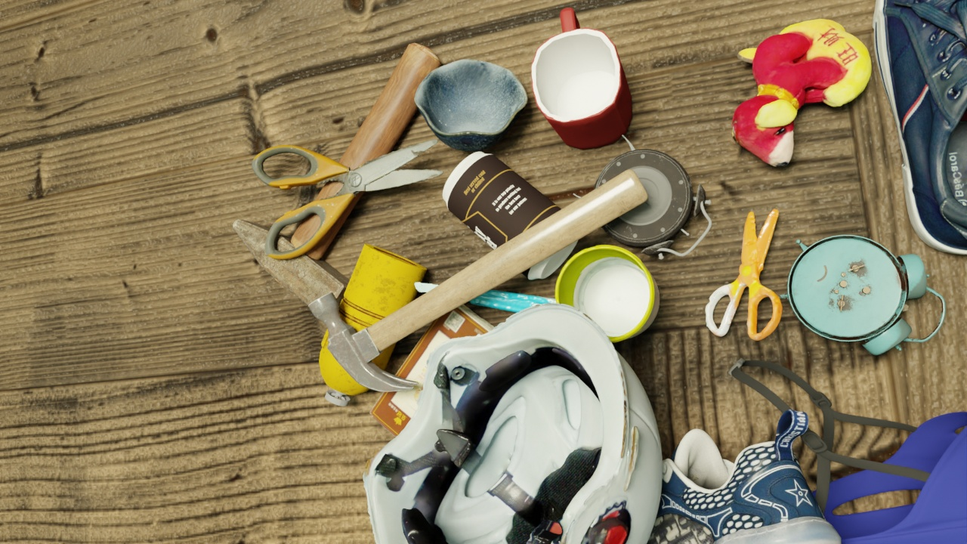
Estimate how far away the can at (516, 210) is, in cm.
67.8
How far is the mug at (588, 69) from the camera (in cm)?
65.3
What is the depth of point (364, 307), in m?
0.684
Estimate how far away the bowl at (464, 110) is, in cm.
69.9
